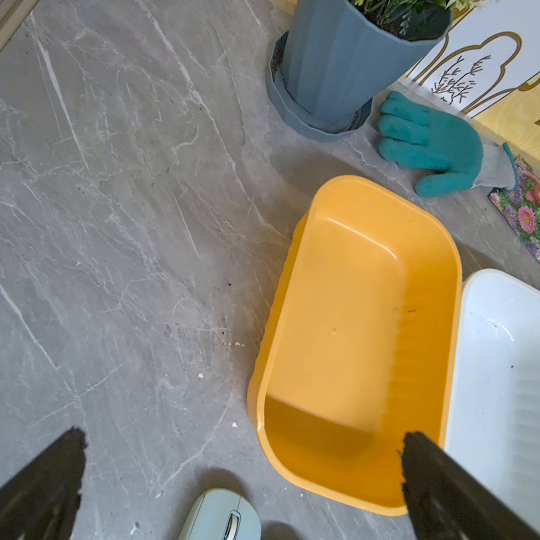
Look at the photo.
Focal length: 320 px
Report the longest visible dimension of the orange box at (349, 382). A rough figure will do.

25 cm end to end.

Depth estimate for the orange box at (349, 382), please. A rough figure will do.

32 cm.

